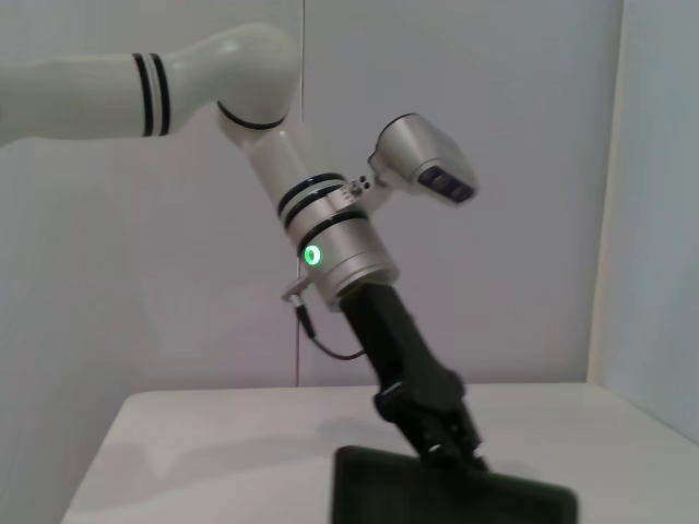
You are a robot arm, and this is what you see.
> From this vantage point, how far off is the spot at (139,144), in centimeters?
approx. 73 centimeters
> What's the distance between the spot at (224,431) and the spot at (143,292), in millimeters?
approx. 203 millimeters
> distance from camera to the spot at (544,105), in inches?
approx. 31 inches
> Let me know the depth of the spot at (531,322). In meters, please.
approx. 0.85 meters
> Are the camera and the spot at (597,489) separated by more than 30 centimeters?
yes
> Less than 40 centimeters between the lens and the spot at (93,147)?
no
